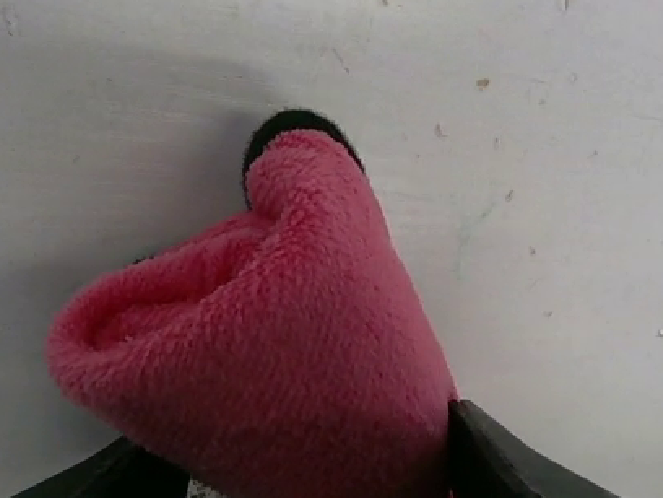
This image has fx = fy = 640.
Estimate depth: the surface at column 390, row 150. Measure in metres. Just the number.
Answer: 0.152
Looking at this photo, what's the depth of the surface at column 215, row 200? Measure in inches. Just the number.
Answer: 5.5
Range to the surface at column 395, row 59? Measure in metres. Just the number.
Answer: 0.145
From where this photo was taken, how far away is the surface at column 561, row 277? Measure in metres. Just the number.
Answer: 0.188
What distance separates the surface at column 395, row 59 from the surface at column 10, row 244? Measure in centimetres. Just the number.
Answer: 9.0
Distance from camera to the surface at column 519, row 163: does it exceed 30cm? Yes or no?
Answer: No
